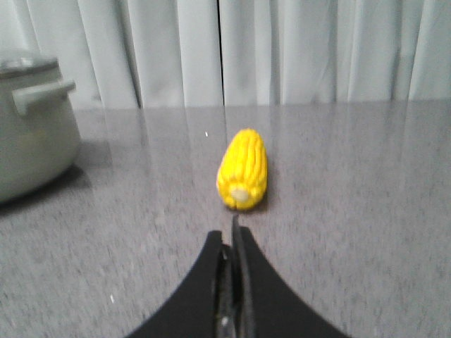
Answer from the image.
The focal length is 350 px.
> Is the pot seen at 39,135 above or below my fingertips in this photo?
The pot seen at 39,135 appears above the fingertips in the photo.
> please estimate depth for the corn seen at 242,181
Depth: 336 mm.
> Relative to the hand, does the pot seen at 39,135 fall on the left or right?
For the pot seen at 39,135, it's left.
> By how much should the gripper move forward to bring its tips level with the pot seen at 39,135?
The pot seen at 39,135: 273 mm.
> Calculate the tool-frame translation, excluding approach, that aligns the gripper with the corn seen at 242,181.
Move the gripper 14 mm to the right and 66 mm down.
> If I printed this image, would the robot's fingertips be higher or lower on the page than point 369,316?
In the image, the robot's fingertips appear higher than point 369,316.
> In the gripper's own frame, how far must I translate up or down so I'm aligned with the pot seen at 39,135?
The gripper's vertical error to the pot seen at 39,135, expressed in its own frame, is 39 mm down.
